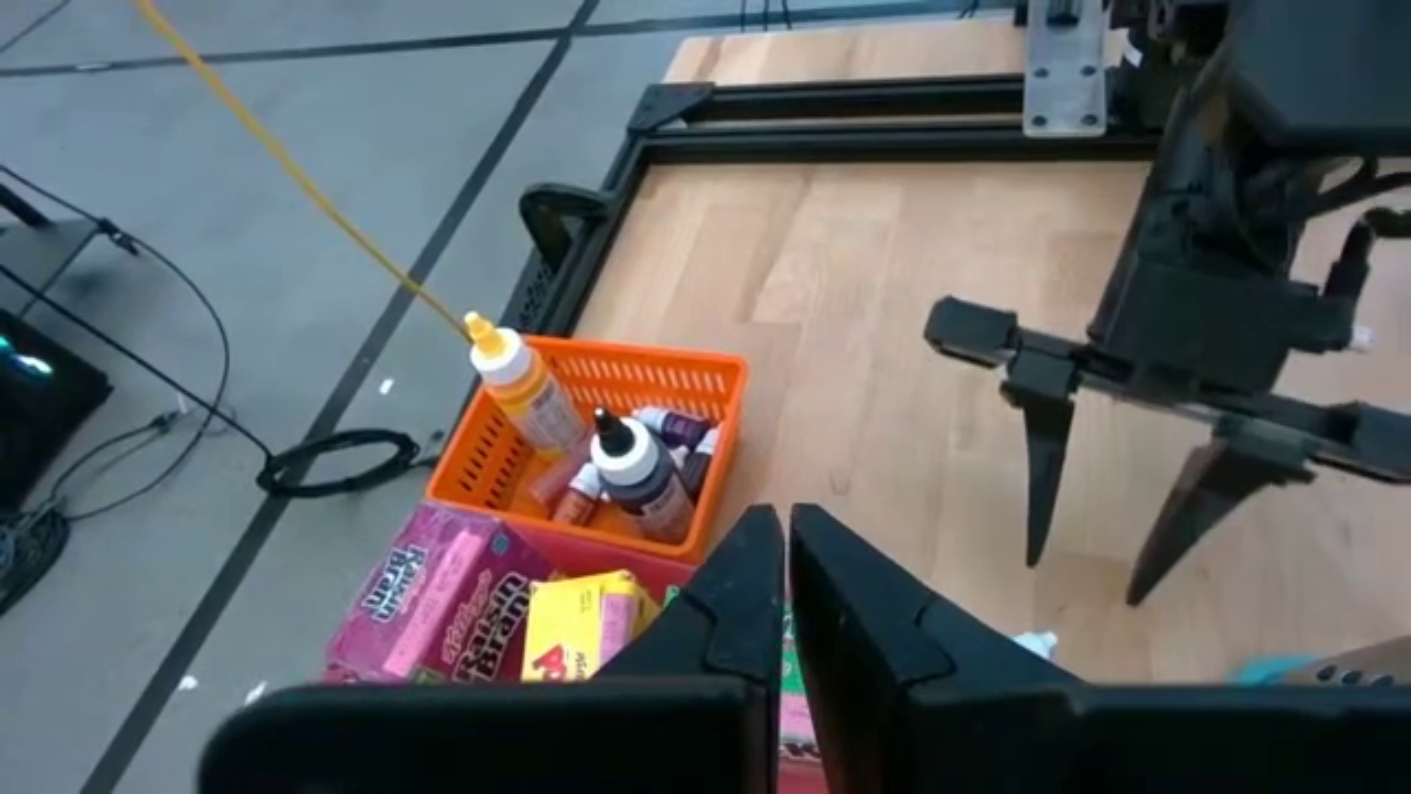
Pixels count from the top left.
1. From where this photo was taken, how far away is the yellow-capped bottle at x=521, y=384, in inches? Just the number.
14.4
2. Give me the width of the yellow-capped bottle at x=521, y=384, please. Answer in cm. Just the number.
3.1
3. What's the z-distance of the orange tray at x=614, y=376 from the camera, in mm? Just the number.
409
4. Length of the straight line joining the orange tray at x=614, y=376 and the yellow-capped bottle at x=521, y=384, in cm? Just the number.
6.1
